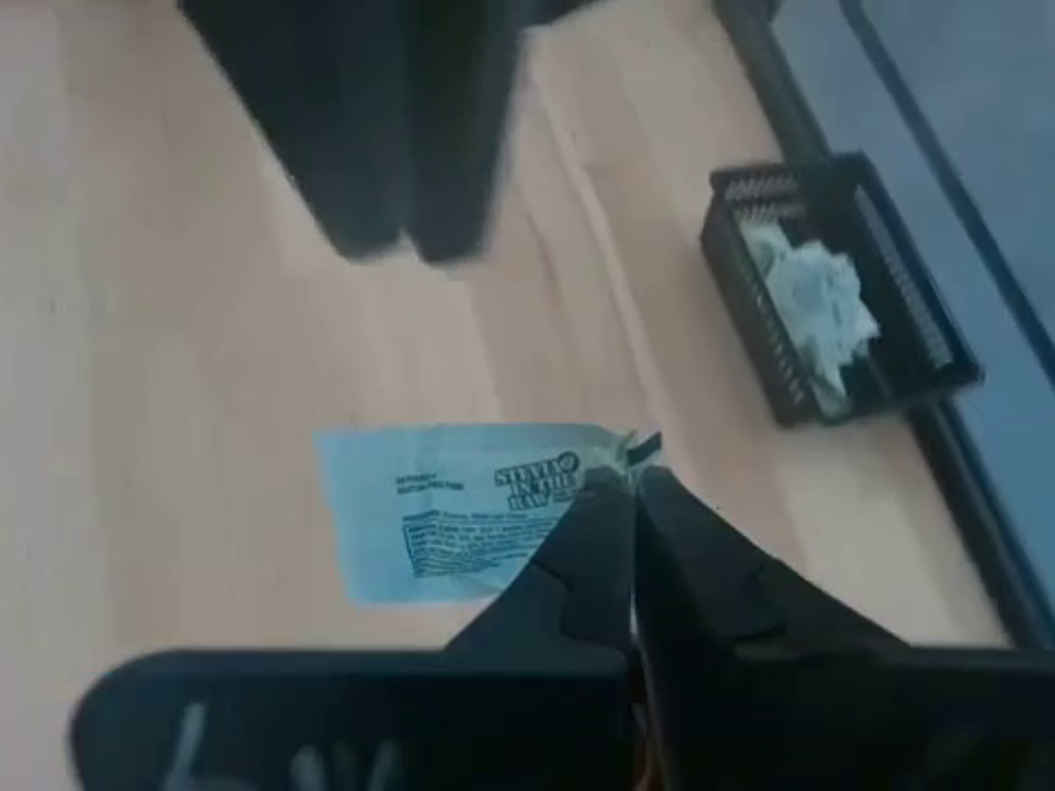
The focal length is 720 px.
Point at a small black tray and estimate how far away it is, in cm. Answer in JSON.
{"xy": [820, 196], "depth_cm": 43.9}
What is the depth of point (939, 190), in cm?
178.3
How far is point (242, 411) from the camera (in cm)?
34.1
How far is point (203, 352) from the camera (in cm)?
34.7
